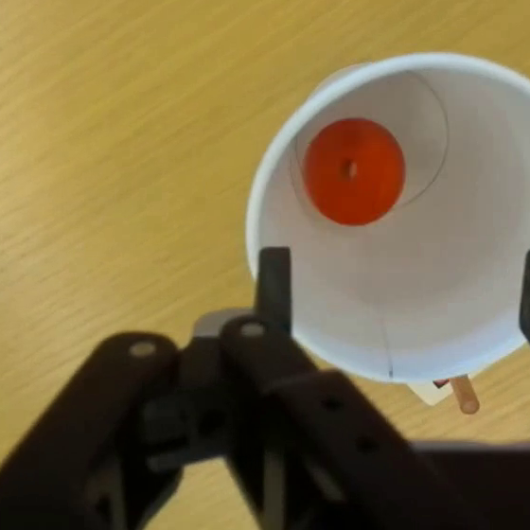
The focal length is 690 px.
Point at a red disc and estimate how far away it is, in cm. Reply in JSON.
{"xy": [370, 191], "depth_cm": 24.9}
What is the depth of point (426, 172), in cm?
27.9
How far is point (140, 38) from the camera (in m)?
0.268
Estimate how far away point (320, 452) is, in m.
0.086
